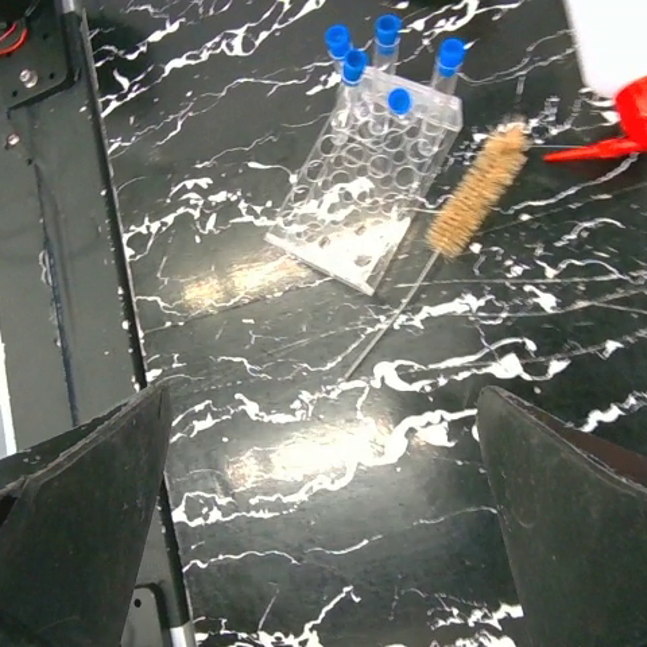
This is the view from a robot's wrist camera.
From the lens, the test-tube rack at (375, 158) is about 37 centimetres away.
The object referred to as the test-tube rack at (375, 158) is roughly 13 centimetres long.
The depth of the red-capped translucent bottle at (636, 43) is 29 centimetres.
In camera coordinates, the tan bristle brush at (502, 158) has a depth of 33 centimetres.
